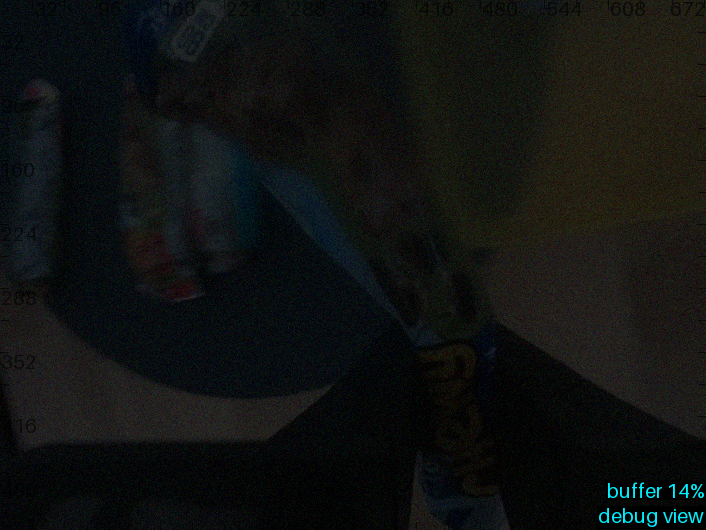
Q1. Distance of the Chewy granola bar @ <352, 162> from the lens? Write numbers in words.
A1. Eighty-one millimetres

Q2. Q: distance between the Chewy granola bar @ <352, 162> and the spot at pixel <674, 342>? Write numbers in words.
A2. Two hundred fourteen millimetres

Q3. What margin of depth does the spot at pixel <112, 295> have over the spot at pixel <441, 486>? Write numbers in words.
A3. Two hundred thirty-five millimetres

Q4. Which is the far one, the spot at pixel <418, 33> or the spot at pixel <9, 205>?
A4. The spot at pixel <9, 205>

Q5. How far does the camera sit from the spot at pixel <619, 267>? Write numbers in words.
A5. Two hundred twenty-two millimetres

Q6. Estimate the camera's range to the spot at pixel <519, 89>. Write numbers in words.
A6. Two hundred twenty-seven millimetres

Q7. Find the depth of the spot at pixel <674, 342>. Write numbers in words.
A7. Two hundred sixteen millimetres

